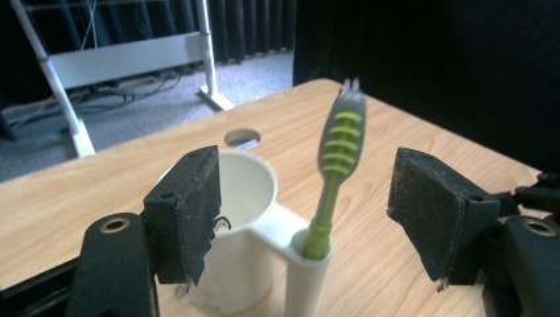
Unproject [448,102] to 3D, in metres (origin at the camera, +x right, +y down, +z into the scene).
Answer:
(0.676, -0.227, 1.145)

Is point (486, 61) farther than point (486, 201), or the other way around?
point (486, 61)

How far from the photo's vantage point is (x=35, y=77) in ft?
5.451

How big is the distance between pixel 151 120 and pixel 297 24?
3.178 feet

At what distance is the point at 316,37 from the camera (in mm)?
1363

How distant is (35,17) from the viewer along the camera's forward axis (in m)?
1.431

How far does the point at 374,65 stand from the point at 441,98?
342mm

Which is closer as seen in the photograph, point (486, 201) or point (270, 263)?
point (486, 201)

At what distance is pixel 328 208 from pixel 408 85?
1.294 m

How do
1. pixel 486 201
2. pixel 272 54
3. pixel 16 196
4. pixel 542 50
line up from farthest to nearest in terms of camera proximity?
pixel 272 54 → pixel 542 50 → pixel 16 196 → pixel 486 201

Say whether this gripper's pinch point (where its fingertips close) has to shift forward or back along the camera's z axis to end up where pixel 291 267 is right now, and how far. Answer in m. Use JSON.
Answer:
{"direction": "forward", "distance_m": 0.035}

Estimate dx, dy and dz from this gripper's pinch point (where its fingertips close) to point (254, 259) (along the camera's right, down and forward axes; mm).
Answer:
(-26, 55, 65)

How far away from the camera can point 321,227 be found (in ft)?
0.426

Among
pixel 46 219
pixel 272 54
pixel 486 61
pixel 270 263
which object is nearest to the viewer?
pixel 270 263

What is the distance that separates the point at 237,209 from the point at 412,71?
1.224 meters

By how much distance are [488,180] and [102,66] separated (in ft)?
5.371

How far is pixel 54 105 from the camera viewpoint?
1.739 meters

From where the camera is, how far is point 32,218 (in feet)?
0.905

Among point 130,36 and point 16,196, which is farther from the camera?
point 130,36

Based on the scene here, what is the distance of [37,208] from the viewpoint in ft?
0.941

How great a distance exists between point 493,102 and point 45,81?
228.4cm

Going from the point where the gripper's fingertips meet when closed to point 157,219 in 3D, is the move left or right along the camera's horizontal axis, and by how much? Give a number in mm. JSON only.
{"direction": "left", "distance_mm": 39}

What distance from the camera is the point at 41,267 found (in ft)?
0.776

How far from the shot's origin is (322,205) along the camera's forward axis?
0.408 ft

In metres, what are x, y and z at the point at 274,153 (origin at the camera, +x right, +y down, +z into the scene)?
(-0.008, -0.006, 0.370)

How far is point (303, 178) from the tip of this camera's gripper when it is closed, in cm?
22.3

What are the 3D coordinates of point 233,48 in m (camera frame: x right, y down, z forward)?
(-0.393, -0.927, 2.397)
